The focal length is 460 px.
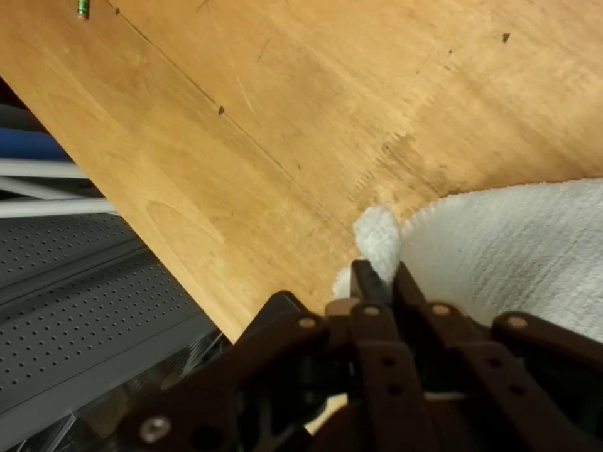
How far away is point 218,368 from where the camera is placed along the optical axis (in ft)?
0.332

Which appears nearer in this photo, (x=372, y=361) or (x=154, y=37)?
(x=372, y=361)

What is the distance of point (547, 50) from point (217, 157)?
22.8cm

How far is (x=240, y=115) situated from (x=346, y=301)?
0.755ft

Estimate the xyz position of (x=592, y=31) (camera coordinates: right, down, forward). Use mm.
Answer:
(137, -92, 220)

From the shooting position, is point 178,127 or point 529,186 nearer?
point 529,186

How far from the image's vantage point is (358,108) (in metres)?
0.287

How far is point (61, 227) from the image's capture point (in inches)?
43.93

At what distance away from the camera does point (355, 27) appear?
27.8cm

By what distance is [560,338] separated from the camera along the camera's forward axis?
0.114 m

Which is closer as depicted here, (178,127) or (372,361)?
(372,361)

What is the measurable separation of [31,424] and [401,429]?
0.950 metres

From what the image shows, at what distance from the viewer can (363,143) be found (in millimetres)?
290

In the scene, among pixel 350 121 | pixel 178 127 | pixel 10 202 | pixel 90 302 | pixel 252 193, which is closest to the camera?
pixel 350 121

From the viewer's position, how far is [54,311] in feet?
3.196

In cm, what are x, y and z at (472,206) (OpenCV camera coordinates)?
(8.1, -0.9, 22.0)

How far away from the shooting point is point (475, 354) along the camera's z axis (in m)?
0.101

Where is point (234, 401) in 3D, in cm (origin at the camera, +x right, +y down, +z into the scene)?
(-1.4, 3.6, 9.4)

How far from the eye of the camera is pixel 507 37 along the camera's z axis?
0.780 feet

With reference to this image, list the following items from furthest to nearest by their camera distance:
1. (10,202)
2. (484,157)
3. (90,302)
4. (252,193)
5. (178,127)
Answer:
(90,302) → (10,202) → (178,127) → (252,193) → (484,157)

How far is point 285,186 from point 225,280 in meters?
0.104

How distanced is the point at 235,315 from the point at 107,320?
77.6cm

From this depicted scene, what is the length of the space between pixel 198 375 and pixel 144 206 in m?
0.342
